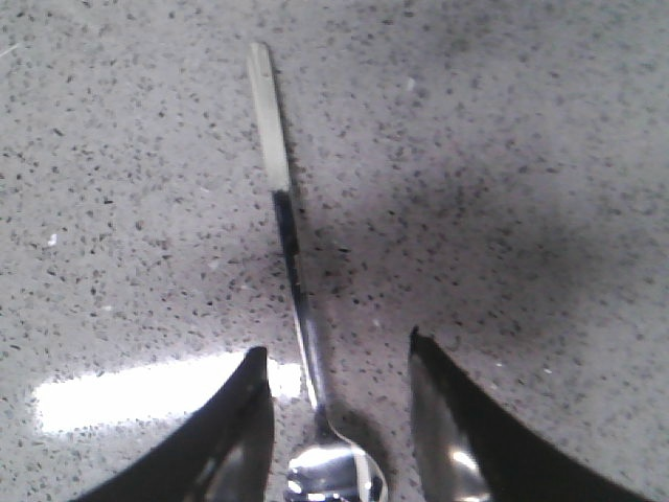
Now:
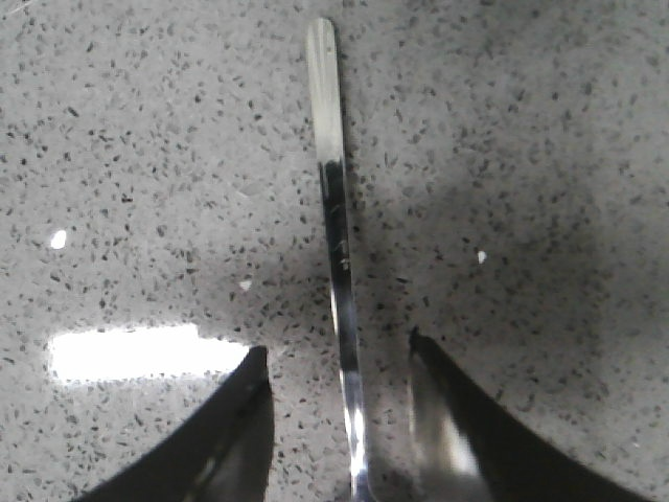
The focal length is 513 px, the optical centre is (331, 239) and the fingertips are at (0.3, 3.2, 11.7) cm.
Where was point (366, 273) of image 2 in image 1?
[313, 246]
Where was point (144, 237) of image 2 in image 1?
[125, 232]
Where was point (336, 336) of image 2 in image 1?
[293, 303]
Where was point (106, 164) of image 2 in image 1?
[88, 173]
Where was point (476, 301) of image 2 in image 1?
[404, 262]
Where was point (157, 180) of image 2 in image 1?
[132, 183]
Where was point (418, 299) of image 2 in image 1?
[358, 264]
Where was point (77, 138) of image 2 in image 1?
[63, 154]
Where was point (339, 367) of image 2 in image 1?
[298, 330]
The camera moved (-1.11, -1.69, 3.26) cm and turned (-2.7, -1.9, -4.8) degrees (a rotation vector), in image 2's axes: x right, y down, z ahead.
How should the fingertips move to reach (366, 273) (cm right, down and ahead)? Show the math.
Same point in image 1: (313, 246)
Lens distortion: small
With the camera's turn undone = (313, 246) rotated by (2.7, 1.9, 4.8) degrees = (330, 221)
Shift in y = 221 - 273 = -52 px
Pixels from centre = 221 - 239 = -18 px
Depth = (focal length × move down - pixels from centre × move ahead) / shift = (513 × (-1.69) - (-18) × 3.26) / (-52) = (-866.97 - (-58.68)) / (-52) = -808.29 / (-52) = 15.5 cm
Right of the camera = (x - centre x) × depth / focal length = (366 - 331) × 15.5 / 513 = 1.1 cm
Down from the camera = (y - centre y) × depth / focal length = (273 - 239) × 15.5 / 513 = 1.0 cm
Offset = (right, down, depth) - fingertips = (1.1, 1.0, 15.5) - (0.3, 3.2, 11.7) = (0.8, -2.2, 3.8) cm
Would closing now pinch that exact spot? no
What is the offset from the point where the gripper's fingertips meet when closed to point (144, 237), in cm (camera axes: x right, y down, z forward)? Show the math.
Same point in image 1: (125, 232)
Lens distortion: small
With the camera's turn undone = (125, 232) rotated by (2.7, 1.9, 4.8) degrees = (146, 192)
Shift in y = 192 - 237 = -45 px
Pixels from centre = 192 - 239 = -47 px
Depth = (focal length × move down - pixels from centre × move ahead) / shift = (513 × (-1.69) - (-47) × 3.26) / (-45) = (-866.97 - (-153.22)) / (-45) = -713.75 / (-45) = 15.9 cm
Right of the camera = (x - centre x) × depth / focal length = (144 - 331) × 15.9 / 513 = -5.8 cm
Down from the camera = (y - centre y) × depth / focal length = (237 - 239) × 15.9 / 513 = -0.1 cm
Offset = (right, down, depth) - fingertips = (-5.8, -0.1, 15.9) - (0.3, 3.2, 11.7) = (-6.1, -3.3, 4.2) cm
Would closing now pinch that exact spot? no
